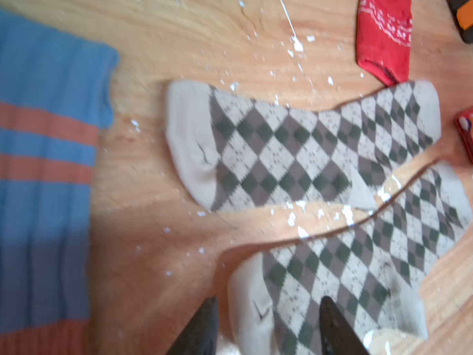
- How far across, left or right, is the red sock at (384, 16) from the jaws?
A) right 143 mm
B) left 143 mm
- A
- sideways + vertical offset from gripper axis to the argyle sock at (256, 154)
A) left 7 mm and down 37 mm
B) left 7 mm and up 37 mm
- B
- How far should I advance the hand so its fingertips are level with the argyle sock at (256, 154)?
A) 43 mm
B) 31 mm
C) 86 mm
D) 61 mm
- C
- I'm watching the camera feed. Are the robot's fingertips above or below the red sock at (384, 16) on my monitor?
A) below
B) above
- A
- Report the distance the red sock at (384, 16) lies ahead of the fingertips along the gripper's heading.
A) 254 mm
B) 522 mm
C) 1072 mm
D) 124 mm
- A
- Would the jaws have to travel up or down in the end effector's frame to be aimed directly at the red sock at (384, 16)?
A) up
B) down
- A
